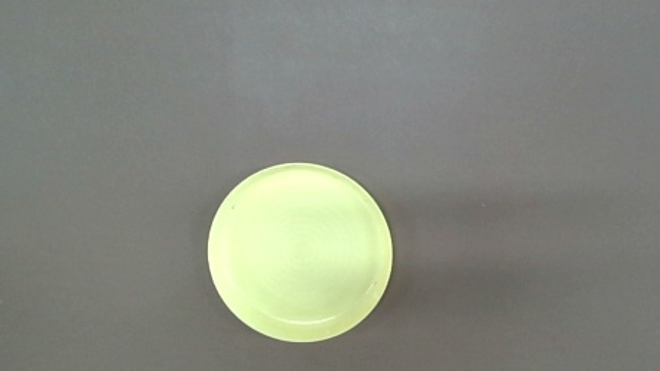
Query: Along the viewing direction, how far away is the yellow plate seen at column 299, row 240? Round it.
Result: 57 cm
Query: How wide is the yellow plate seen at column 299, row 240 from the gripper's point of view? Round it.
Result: 19 cm
